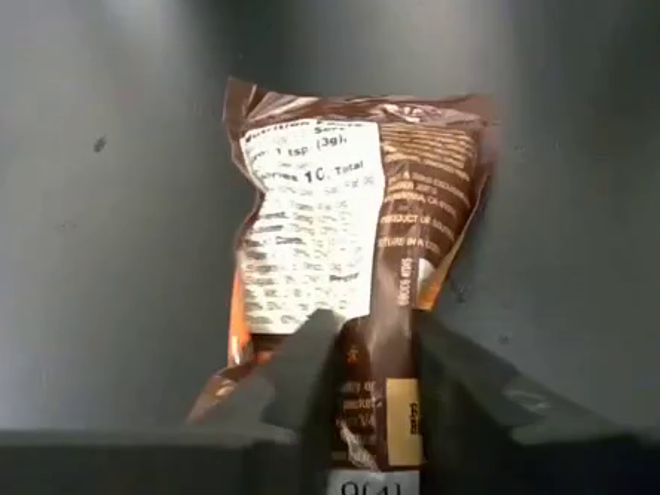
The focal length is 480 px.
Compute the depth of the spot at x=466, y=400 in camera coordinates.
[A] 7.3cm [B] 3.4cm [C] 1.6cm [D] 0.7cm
A
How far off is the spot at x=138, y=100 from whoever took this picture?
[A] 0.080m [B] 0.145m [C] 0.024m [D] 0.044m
B
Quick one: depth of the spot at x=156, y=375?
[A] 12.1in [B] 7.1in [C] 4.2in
C
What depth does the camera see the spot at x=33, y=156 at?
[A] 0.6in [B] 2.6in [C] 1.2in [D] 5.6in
D
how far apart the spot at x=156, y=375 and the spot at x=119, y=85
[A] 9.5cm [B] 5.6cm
A
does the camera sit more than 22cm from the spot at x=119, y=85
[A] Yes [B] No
B
